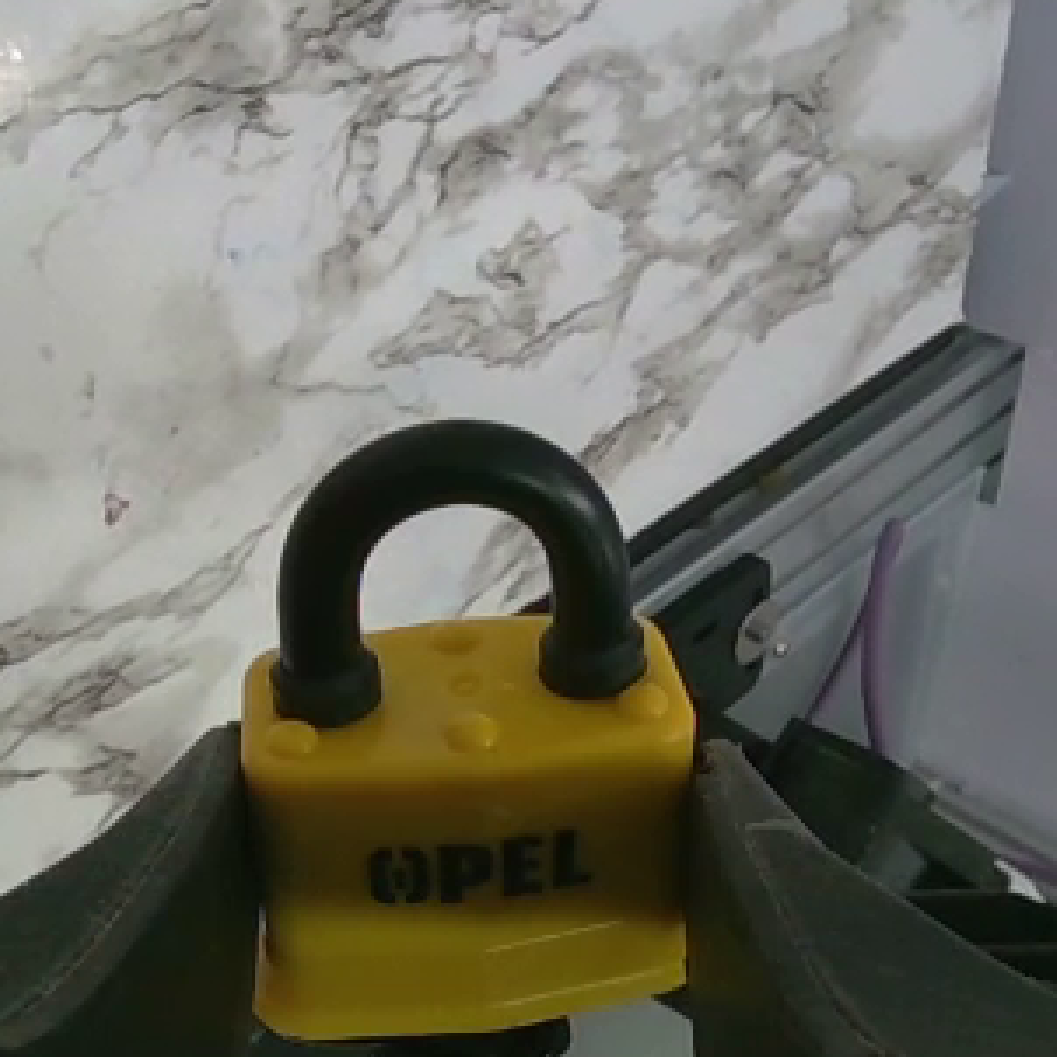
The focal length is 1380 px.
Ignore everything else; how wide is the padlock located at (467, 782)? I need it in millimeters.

43 mm

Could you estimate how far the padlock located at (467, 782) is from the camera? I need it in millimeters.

127 mm

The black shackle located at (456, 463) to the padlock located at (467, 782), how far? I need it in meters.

0.030 m

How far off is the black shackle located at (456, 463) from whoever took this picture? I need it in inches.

4.8 in

